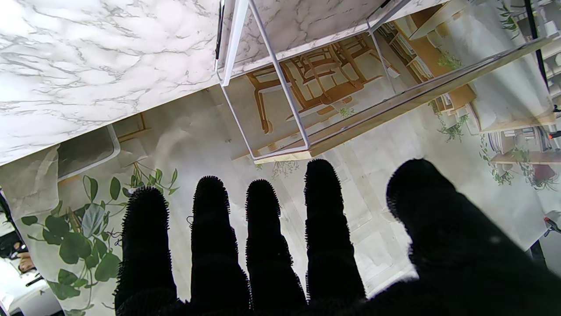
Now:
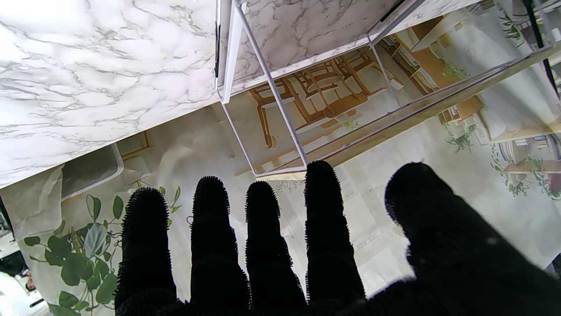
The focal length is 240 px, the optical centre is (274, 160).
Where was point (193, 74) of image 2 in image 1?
[194, 55]
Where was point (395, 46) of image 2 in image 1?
[394, 34]
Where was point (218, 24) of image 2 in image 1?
[222, 5]
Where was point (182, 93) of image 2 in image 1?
[182, 74]
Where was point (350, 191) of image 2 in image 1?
[344, 177]
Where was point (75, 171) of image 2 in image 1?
[71, 152]
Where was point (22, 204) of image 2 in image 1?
[18, 184]
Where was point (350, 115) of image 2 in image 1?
[346, 102]
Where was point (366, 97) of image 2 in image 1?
[362, 85]
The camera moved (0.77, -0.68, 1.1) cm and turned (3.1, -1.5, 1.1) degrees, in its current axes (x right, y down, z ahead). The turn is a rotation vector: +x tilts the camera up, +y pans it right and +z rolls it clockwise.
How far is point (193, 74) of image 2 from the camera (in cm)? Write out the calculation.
Same point in image 1: (194, 55)
Lens distortion: small
Corrected for the turn = (194, 55) rotated by (-3.1, 1.5, -1.1) degrees = (201, 72)
Disparity in x = 201 - 193 = 8 px, too small to triangulate
Depth by eye ≈ 34.5 cm
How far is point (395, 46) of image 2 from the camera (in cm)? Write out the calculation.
Same point in image 1: (394, 34)
Lens distortion: small
Corrected for the turn = (394, 34) rotated by (-3.1, 1.5, -1.1) degrees = (396, 46)
Disparity in x = 396 - 395 = 1 px, too small to triangulate
Depth by eye ≈ 98.8 cm
